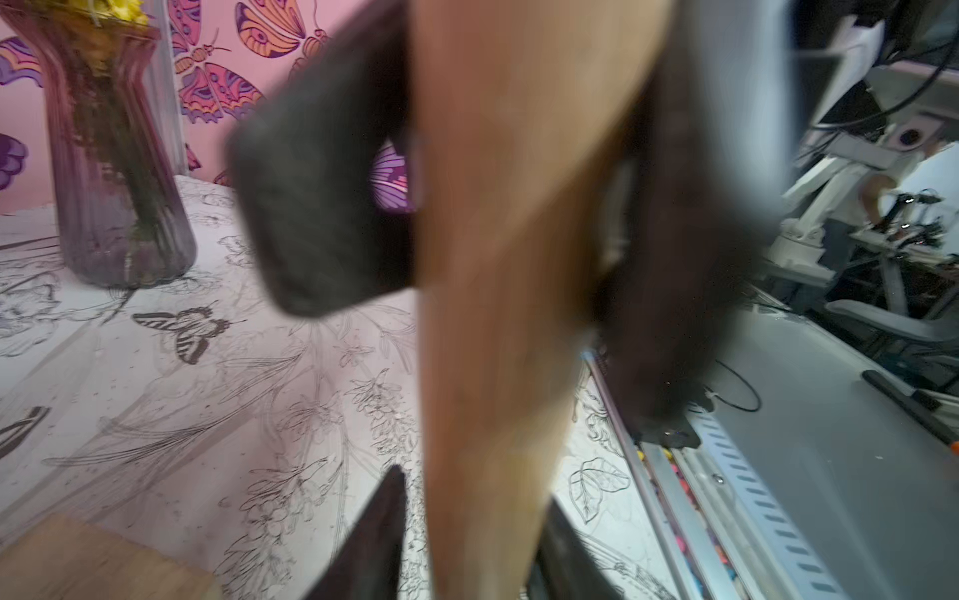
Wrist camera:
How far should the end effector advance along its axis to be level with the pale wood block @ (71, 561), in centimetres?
1.4 cm.
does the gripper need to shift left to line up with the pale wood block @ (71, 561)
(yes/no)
Yes.
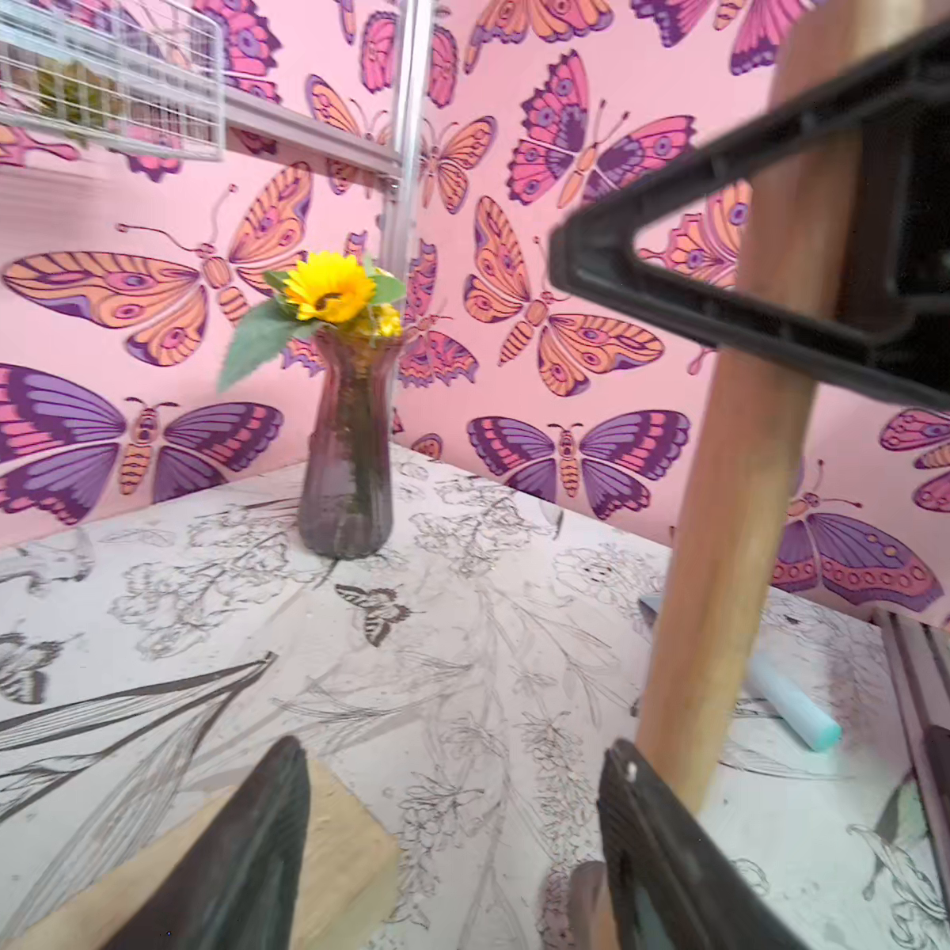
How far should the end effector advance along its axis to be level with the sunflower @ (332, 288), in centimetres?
39.6 cm.
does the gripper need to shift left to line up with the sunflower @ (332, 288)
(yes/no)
Yes.
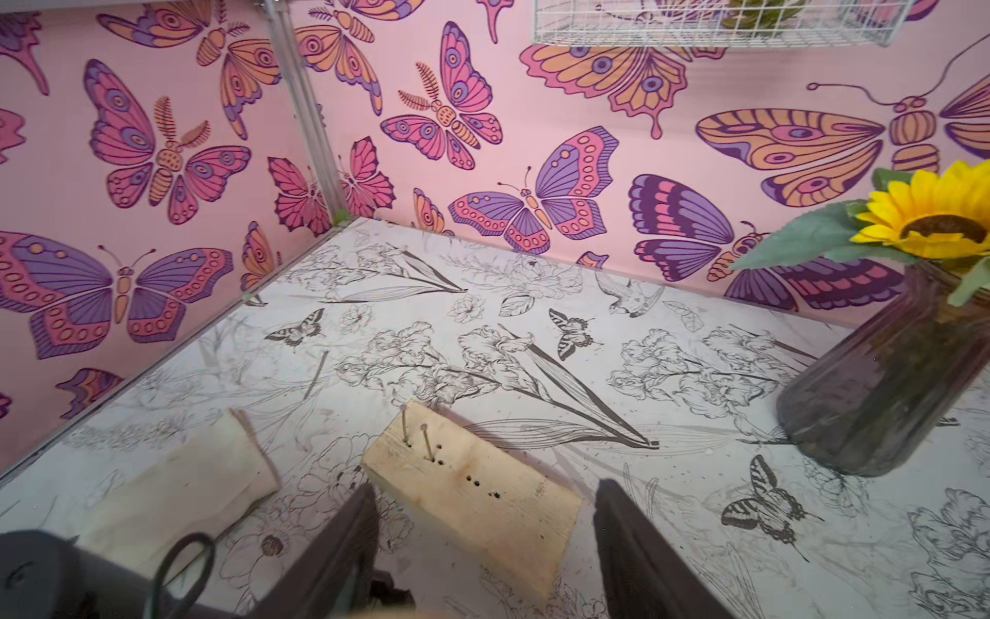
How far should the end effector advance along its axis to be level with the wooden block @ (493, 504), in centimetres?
14.2 cm.
